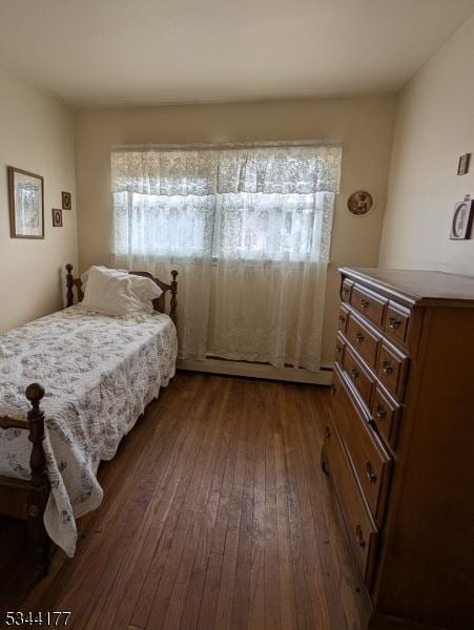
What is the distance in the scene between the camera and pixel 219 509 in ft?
5.43

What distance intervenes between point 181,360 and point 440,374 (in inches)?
106

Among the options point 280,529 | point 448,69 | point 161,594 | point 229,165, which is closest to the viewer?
point 161,594

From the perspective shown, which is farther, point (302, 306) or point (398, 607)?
point (302, 306)

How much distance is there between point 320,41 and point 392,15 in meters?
0.41

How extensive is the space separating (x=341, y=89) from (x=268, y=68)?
0.66m

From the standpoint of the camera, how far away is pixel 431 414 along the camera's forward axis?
0.96 m

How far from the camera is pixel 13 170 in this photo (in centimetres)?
250

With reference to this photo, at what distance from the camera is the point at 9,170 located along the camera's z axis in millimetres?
2486

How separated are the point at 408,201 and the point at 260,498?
2.19m

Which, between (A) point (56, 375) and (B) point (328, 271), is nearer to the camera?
(A) point (56, 375)

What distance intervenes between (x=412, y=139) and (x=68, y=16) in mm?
2266

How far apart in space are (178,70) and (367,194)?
1.76m

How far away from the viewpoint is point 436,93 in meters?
1.99

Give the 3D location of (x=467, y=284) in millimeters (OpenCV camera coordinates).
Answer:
(873, -118, 1236)

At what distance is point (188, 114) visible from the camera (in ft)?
9.61

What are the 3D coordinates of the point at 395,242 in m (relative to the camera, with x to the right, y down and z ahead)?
(1.22, -0.56, 2.51)

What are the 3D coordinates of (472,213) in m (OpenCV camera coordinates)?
(1.12, -0.48, 1.56)

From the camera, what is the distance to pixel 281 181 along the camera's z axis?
2.83 m

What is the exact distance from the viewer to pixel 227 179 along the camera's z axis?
9.57ft

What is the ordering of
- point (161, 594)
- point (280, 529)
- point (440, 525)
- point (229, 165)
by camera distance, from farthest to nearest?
point (229, 165) > point (280, 529) > point (161, 594) > point (440, 525)

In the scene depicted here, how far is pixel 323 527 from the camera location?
1581 millimetres
